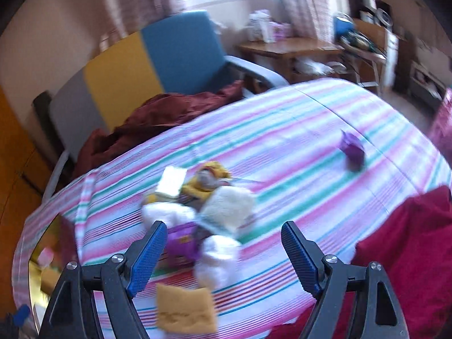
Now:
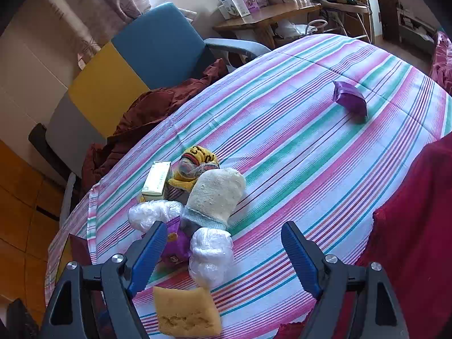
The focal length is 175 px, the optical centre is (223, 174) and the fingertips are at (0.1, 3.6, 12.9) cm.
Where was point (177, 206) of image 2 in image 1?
[191, 212]
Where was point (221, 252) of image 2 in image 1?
[230, 259]
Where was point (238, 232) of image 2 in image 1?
[242, 244]
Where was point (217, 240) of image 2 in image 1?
[227, 248]
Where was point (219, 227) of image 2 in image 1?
[230, 237]
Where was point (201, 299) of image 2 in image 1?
[203, 299]
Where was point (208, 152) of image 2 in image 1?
[224, 169]
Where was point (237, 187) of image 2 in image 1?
[248, 206]
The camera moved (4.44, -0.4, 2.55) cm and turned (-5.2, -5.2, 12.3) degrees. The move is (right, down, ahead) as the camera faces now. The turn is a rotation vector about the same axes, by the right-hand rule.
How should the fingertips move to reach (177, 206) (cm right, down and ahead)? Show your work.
Match in image 1: (191, 212)
Lens distortion: small
Corrected for the turn = (191, 212) rotated by (5.2, 5.2, -12.3) degrees = (214, 200)
Shift in x = 214 − 177 = 37 px
Pixels from centre = 214 − 223 = -9 px
Depth = (focal length × move right − pixels from centre × move ahead) ÷ shift = (175 × 4.44 − (-9) × 2.55) ÷ 37 = (777 − (-22.95)) ÷ 37 = 799.95 ÷ 37 = 21.6 cm
Right of the camera ≈ -5.9 cm
Down from the camera ≈ 4.1 cm
Offset = (right, down, depth) − fingertips = (-5.9, 4.1, 21.6) − (0.1, 3.6, 12.9) = (-6.0, 0.5, 8.7) cm
Would the fingertips close on that exact spot? no
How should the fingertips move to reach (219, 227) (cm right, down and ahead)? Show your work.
Match in image 1: (230, 237)
Lens distortion: small
Corrected for the turn = (230, 237) rotated by (5.2, 5.2, -12.3) degrees = (257, 216)
Shift in x = 257 − 219 = 38 px
Pixels from centre = 257 − 223 = 34 px
Depth = (focal length × move right − pixels from centre × move ahead) ÷ shift = (175 × 4.44 − 34 × 2.55) ÷ 38 = (777 − 86.7) ÷ 38 = 690.3 ÷ 38 = 18.2 cm
Right of the camera ≈ -0.5 cm
Down from the camera ≈ 5.7 cm
Offset = (right, down, depth) − fingertips = (-0.5, 5.7, 18.2) − (0.1, 3.6, 12.9) = (-0.6, 2.1, 5.3) cm
Would the fingertips close on that exact spot? no
